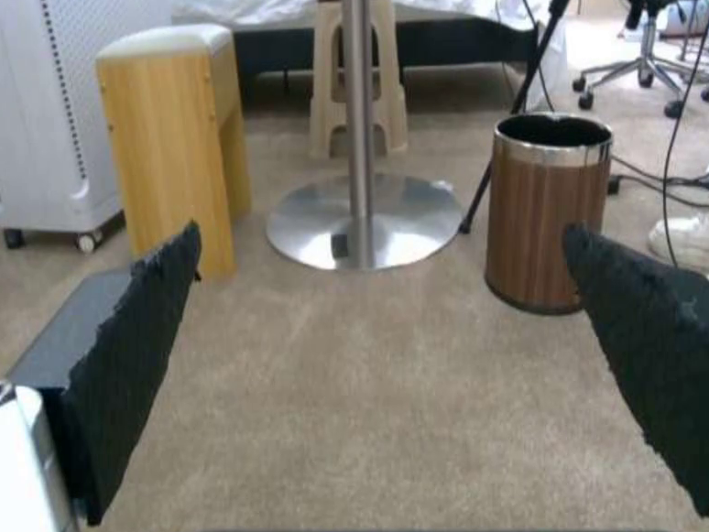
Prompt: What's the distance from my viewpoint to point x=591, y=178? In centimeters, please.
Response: 81.1

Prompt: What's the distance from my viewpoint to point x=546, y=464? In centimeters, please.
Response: 64.6

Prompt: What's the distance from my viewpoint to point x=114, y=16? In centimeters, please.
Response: 121.6

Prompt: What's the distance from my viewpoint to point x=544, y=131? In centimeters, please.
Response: 97.8

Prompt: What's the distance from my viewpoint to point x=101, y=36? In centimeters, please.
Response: 117.3

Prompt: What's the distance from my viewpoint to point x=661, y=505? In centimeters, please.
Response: 58.7

